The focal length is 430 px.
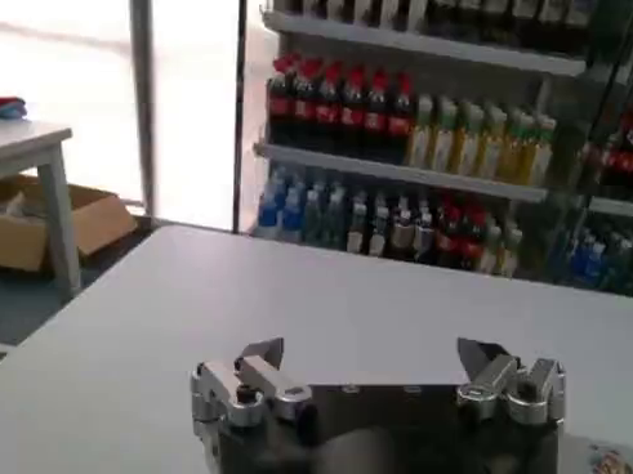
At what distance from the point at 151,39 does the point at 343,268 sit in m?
1.740

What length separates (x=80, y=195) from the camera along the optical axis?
2091 millimetres

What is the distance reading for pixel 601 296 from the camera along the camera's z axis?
534 mm

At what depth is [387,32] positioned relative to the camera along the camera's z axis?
1139 mm

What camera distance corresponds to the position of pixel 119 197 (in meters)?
2.052

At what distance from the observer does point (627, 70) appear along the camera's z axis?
977 mm

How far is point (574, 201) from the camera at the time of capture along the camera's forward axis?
3.725ft

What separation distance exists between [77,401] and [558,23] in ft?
4.425

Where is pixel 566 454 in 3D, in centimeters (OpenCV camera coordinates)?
(19.2, 16.7, 30.8)

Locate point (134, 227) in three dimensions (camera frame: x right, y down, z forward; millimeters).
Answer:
(-861, -45, 2092)

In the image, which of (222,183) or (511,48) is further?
(222,183)

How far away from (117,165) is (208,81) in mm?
637

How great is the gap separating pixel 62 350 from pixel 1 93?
7.396ft

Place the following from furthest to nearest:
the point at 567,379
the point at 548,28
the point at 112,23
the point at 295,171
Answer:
1. the point at 112,23
2. the point at 295,171
3. the point at 548,28
4. the point at 567,379

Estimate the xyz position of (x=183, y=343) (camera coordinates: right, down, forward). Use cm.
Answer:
(-11.6, 9.4, 38.3)

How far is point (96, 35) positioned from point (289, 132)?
1.185 meters

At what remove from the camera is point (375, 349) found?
39.9 centimetres

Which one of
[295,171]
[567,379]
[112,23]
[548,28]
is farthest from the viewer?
[112,23]

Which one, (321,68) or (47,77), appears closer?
(321,68)

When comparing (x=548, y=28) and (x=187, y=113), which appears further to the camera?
(x=187, y=113)

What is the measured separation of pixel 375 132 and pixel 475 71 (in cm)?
51.2

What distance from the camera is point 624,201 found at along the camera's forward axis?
119.3 centimetres

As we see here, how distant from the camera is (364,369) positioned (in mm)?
374
